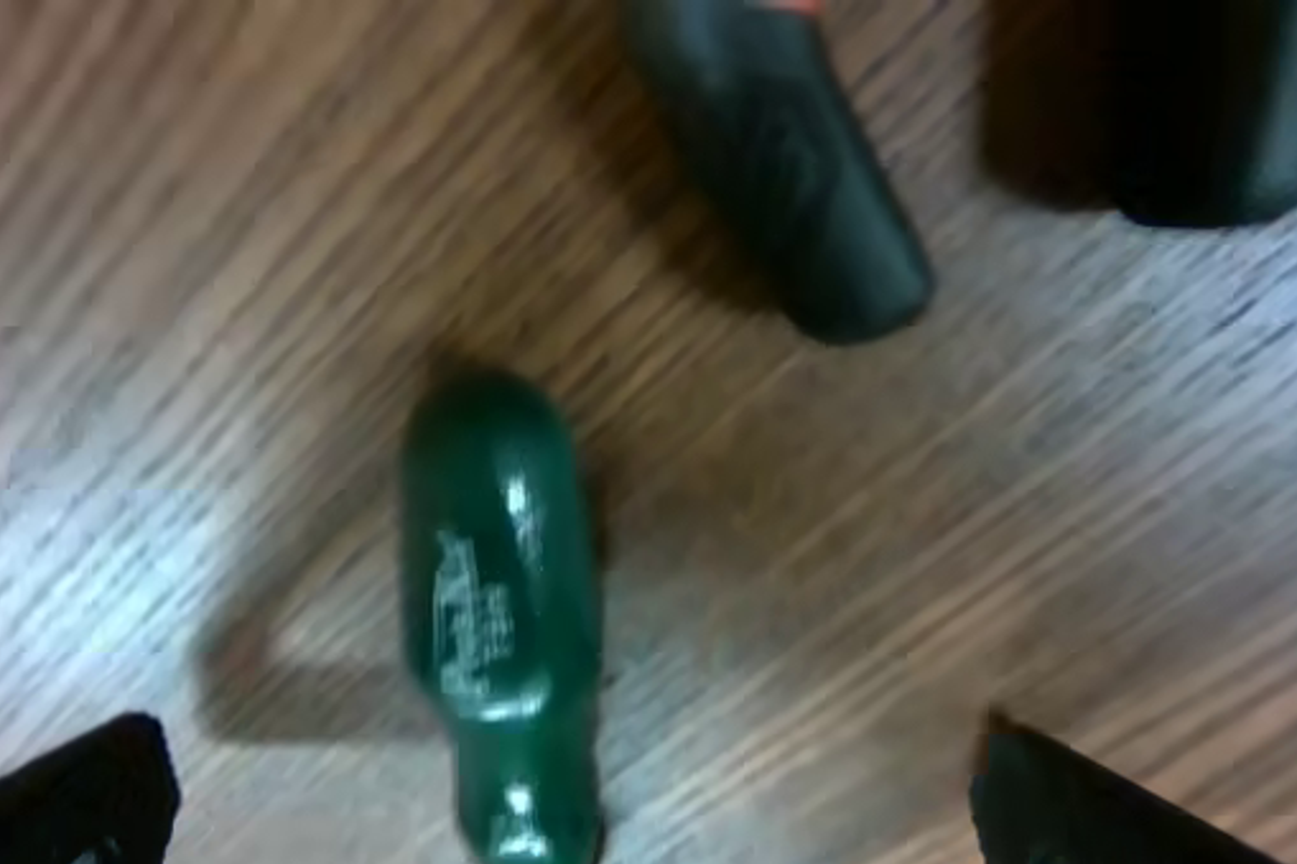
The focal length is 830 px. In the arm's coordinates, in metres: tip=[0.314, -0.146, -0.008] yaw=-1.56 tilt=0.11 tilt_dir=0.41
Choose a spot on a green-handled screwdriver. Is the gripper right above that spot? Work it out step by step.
Green-handled screwdriver: pixel (500, 600)
Going straight down, the gripper lands at: (571, 759)
Error right in the image ≈ -0.006 m
Error up in the image ≈ 0.027 m
Image right, in the arm's axes = (cos(yaw), sin(yaw)) = (cos(-1.56), sin(-1.56)) = (0.011, -1.000)
Image up, in the arm's axes = (-sin(yaw), cos(yaw)) = (1.000, 0.011)
Move = error right × image right + error up × image up = -0.006 × (0.011, -1.000) + 0.027 × (1.000, 0.011) = (0.027, 0.006) m
Goal = tip + move = (0.314, -0.146) + (0.027, 0.006) = (0.341, -0.140) m
Distance to move = √(0.027² + 0.006²) = 0.028 m
Lined up (within 0.02 m)? 0.028 ≥ 0.02, so no
